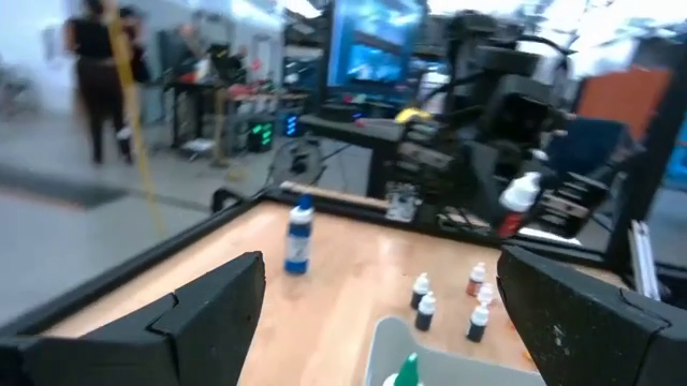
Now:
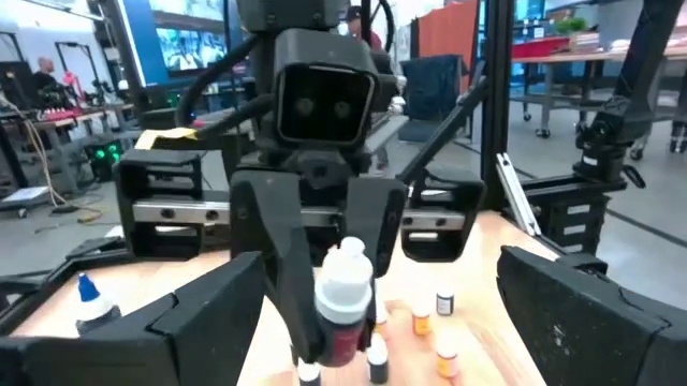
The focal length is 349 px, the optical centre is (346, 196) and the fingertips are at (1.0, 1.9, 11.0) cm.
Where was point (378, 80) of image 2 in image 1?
[553, 112]
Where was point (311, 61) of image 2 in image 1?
[523, 93]
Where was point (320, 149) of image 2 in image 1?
[509, 141]
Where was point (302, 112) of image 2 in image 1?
[507, 119]
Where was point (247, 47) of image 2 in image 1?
[474, 76]
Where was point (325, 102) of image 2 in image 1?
[521, 117]
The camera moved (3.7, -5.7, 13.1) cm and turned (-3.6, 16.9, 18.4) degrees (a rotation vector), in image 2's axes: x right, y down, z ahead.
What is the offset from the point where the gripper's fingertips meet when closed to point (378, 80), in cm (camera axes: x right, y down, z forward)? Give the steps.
In image 1: (553, 112)
Lens distortion: small, but the shift is too small to rely on once the turn is undone
Estimated depth ≈ 16.5 cm
Right of the camera = (x − centre x) × depth / focal length = (378 − 346) × 16.5 / 349 = 1.5 cm
Down from the camera = (y − centre y) × depth / focal length = (80 − 196) × 16.5 / 349 = -5.5 cm
From the fingertips = (right, down, depth) − fingertips = (1.5, -5.5, 16.5) − (1.0, 1.9, 11.0) = (0.5, -7.4, 5.5) cm
Would closing now pinch that exact spot? no
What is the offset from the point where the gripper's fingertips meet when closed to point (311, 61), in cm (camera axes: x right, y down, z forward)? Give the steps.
In image 1: (523, 93)
Lens distortion: small
Corrected for the turn = (523, 93) rotated by (3.6, -16.9, -18.4) degrees = (371, 46)
Disparity in x = 371 − 311 = 60 px
Pixels from centre = 371 − 346 = 25 px
Depth = (focal length × move right − pixels from centre × move ahead) / disparity = (349 × 3.7 − 25 × 13.1) / 60 = (1291.3 − 327.5) / 60 = 963.8 / 60 = 16.1 cm
Right of the camera = (x − centre x) × depth / focal length = (311 − 346) × 16.1 / 349 = -1.6 cm
Down from the camera = (y − centre y) × depth / focal length = (61 − 196) × 16.1 / 349 = -6.2 cm
From the fingertips = (right, down, depth) − fingertips = (-1.6, -6.2, 16.1) − (1.0, 1.9, 11.0) = (-2.6, -8.1, 5.1) cm
Would closing now pinch that exact spot? no
